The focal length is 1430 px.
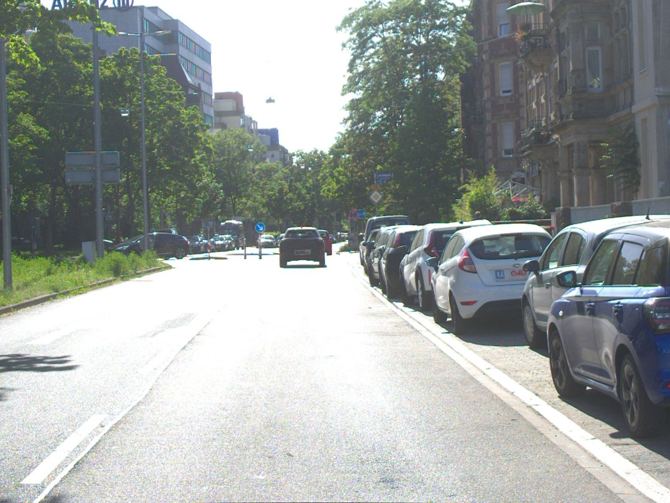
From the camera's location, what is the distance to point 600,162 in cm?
4454

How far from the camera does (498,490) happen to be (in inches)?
323

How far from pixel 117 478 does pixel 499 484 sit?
230 centimetres

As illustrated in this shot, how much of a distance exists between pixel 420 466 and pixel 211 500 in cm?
174

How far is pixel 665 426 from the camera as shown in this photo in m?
9.88

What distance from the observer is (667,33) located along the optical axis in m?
37.5

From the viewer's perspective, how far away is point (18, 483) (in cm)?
846

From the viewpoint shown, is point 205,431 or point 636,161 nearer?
point 205,431

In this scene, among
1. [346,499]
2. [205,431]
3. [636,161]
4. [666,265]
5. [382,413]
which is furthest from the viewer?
[636,161]

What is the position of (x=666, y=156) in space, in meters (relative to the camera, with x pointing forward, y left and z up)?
(38.14, -8.77, 2.51)

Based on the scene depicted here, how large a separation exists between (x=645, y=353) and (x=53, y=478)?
4.06 metres

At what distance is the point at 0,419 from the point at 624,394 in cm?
476

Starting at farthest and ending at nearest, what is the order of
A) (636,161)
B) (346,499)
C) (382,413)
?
(636,161) > (382,413) > (346,499)

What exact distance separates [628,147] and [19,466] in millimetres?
33152

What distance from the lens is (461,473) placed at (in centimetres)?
885

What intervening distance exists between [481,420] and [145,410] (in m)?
2.75

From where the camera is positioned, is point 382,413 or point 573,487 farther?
point 382,413

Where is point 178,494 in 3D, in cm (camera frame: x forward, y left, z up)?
(806, 88, -136)

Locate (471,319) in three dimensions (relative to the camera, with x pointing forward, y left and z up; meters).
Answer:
(19.70, -1.87, -0.93)

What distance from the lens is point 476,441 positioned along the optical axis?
33.1ft

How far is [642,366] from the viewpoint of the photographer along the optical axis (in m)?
10.1

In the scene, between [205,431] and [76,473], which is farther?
[205,431]

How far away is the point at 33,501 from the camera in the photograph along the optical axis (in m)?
7.93
